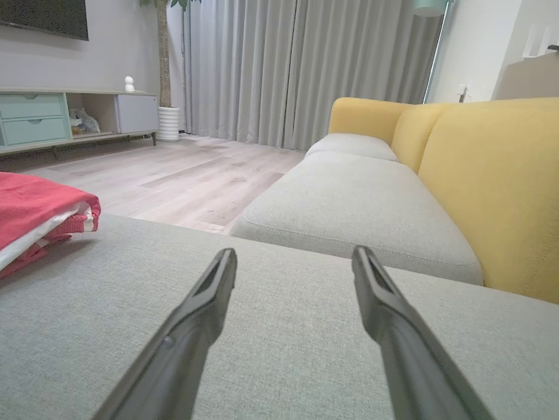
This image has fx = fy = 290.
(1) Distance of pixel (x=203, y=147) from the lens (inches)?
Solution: 127.1 in.
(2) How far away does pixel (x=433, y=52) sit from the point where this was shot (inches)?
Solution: 122.3 in.
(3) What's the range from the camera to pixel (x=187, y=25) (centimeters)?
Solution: 360.4 cm.
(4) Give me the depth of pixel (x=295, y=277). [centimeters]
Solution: 36.3 cm.
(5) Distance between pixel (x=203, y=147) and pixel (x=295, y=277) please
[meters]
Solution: 3.082 m.
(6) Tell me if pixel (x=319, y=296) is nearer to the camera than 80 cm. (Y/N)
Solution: Y.
